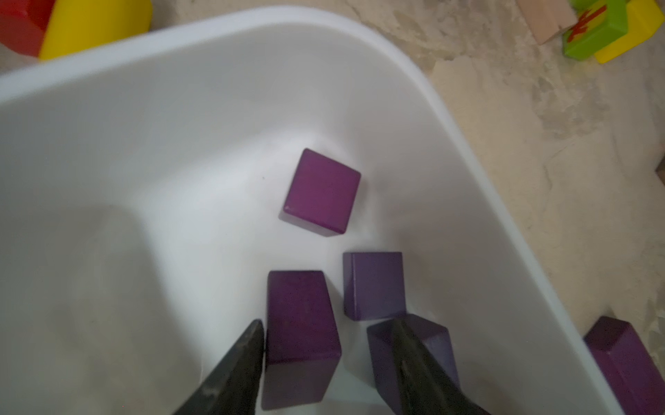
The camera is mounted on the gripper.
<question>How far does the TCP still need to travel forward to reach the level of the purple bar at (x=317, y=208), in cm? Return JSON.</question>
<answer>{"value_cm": 3.2}</answer>
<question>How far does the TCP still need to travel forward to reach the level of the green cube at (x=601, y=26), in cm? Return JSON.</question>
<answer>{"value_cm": 14.6}</answer>
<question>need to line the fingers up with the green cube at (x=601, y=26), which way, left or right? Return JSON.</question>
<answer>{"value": "right"}</answer>
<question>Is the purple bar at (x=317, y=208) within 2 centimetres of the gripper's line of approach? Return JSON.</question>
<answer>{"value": false}</answer>
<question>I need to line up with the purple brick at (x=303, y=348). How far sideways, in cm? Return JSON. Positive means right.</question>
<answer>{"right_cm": -1.1}</answer>
